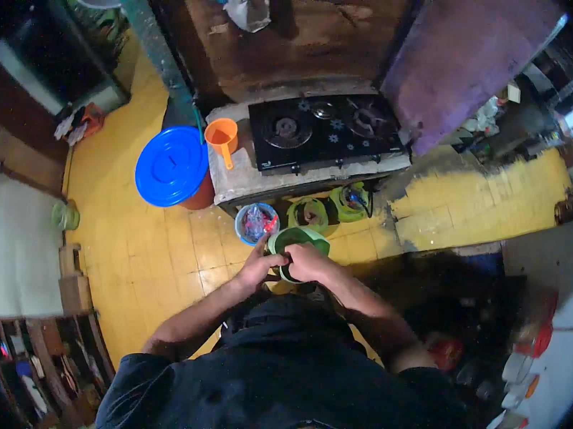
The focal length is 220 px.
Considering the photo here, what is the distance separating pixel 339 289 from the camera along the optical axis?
0.399 meters

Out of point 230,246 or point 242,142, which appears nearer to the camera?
point 242,142

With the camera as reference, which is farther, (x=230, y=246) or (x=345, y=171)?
(x=230, y=246)

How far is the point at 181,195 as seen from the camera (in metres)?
1.084

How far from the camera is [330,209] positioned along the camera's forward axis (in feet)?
4.347

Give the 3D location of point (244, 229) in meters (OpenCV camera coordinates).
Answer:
(-0.236, 0.086, 1.245)

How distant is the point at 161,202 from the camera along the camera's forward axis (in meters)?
1.082

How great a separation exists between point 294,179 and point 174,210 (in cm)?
97.6

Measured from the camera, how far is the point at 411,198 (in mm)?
1519

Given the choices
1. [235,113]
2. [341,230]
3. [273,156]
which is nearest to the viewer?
[273,156]

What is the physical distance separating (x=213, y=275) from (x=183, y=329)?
1.099 meters

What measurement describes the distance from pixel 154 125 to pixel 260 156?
1.335 metres

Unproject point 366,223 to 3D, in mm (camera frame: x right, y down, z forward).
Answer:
(528, 58, 1405)

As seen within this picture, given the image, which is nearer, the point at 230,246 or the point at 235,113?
the point at 235,113

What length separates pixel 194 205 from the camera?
147.9 cm

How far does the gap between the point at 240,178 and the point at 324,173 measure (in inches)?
14.85

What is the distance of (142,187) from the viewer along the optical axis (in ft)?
3.495

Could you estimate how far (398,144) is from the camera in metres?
0.981

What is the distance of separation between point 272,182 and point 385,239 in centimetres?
94.6

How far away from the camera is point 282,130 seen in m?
0.934

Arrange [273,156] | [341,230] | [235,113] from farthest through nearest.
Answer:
[341,230], [235,113], [273,156]

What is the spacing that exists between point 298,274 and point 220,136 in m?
0.862

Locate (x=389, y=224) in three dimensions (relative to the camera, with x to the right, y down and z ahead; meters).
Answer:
(0.738, 0.071, 1.475)
